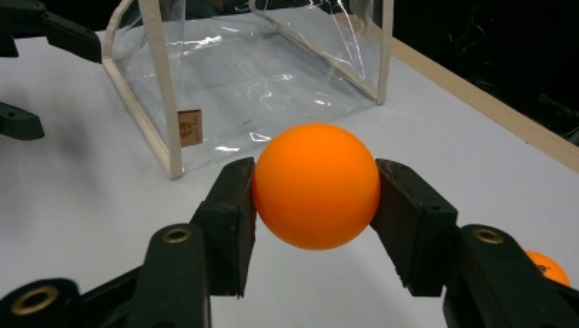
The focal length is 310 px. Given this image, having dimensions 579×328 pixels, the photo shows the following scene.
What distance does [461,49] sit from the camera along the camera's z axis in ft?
5.44

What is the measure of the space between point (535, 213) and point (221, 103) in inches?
12.27

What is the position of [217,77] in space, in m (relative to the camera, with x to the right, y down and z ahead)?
(-0.083, -0.100, 0.358)

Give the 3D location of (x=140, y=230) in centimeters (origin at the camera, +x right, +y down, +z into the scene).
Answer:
(-10.4, 4.6, 21.5)

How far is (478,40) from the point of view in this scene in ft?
5.41

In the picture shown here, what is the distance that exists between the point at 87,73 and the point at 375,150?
1.032 feet

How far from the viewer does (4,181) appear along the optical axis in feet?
0.74

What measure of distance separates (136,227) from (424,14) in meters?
1.59

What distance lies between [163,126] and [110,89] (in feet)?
0.28

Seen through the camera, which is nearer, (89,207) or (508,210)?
(89,207)

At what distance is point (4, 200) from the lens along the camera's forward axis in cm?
21.6

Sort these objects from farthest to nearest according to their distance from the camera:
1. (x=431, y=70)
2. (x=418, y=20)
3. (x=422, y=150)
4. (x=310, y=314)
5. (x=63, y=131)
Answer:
(x=418, y=20)
(x=431, y=70)
(x=422, y=150)
(x=63, y=131)
(x=310, y=314)

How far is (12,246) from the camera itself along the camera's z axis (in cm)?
19.6

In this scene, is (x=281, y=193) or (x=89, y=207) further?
(x=89, y=207)

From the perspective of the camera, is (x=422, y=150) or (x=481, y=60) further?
(x=481, y=60)

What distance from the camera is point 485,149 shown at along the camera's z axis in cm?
32.7

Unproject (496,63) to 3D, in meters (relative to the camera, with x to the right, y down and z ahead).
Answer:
(1.081, -0.524, 1.605)

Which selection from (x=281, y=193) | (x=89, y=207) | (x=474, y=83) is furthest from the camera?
(x=474, y=83)

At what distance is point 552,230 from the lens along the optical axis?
26.1 cm

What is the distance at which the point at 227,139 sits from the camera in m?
0.29

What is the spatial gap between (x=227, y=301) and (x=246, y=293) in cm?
1.2

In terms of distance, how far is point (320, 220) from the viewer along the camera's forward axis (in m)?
0.07

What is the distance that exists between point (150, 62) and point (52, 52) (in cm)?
10.8
